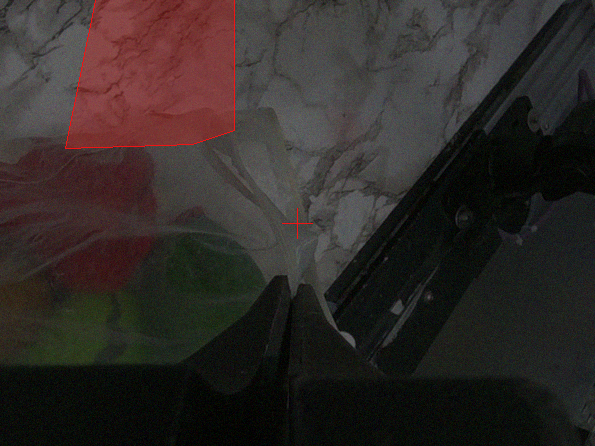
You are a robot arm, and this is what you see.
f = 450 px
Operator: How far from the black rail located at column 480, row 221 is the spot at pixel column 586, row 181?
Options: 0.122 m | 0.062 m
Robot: 0.122 m
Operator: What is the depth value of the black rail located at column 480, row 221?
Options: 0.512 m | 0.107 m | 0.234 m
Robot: 0.512 m
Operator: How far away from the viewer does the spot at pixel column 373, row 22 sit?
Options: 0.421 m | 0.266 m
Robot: 0.421 m
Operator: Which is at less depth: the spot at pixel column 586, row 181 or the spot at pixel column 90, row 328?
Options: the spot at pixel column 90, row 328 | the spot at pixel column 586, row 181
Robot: the spot at pixel column 90, row 328
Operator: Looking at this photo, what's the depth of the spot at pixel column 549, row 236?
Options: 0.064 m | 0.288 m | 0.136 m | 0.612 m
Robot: 0.612 m
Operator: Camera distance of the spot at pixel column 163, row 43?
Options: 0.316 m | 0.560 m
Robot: 0.316 m
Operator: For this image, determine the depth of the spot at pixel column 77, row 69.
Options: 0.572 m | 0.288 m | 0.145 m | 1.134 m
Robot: 0.288 m
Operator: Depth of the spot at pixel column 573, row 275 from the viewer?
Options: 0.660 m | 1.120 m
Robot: 0.660 m
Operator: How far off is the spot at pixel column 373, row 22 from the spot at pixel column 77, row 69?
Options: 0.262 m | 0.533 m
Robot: 0.262 m
